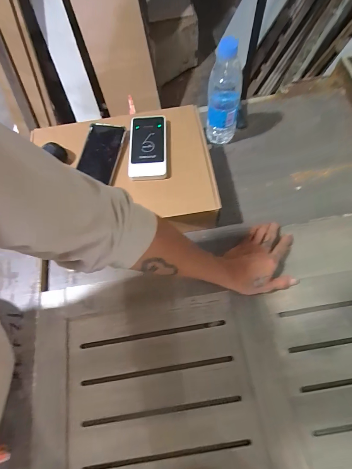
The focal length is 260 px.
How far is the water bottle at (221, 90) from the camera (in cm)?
53.2
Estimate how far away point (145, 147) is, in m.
0.499
